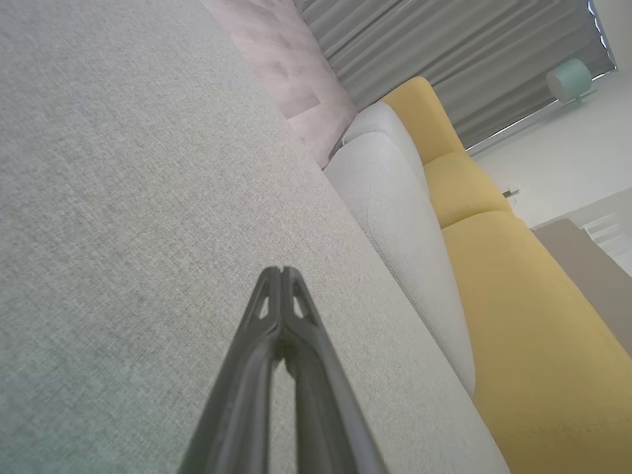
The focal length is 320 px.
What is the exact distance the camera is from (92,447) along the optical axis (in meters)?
0.097

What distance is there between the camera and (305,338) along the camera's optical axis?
73 mm

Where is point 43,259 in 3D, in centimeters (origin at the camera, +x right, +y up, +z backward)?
(-10.0, -0.8, -10.6)

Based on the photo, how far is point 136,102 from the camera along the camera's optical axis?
0.178 m

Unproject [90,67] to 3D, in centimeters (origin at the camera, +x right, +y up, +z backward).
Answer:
(-12.1, 9.2, -16.2)

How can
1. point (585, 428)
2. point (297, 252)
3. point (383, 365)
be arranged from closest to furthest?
point (297, 252) < point (383, 365) < point (585, 428)

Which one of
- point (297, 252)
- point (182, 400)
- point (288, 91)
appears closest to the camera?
point (182, 400)

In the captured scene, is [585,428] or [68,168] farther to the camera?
[585,428]

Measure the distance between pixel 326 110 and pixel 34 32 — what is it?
230.1 centimetres

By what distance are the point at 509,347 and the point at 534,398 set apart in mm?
164

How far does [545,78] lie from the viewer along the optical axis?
3.163 meters

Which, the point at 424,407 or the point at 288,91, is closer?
the point at 424,407

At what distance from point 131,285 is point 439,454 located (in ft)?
1.033

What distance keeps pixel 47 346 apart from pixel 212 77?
0.247 meters

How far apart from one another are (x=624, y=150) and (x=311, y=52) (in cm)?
224.0

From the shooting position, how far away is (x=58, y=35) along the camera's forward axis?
15.4 cm

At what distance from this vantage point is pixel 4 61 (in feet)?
0.405

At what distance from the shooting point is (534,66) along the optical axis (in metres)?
3.138

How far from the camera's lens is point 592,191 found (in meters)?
1.816

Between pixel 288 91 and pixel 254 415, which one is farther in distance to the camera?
pixel 288 91

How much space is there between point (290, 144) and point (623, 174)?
85.17 inches

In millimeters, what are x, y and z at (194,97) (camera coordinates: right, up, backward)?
(-89, 103, -231)

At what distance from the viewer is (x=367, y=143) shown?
132.5 centimetres
